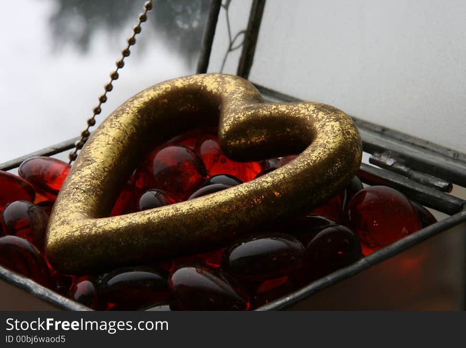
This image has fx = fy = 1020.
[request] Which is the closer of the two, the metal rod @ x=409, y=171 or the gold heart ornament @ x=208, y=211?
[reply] the gold heart ornament
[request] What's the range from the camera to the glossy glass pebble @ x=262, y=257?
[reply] 205 mm
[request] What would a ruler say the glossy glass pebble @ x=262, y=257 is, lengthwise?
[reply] 17 mm
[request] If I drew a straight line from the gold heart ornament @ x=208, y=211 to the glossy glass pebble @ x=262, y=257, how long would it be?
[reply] 16 mm
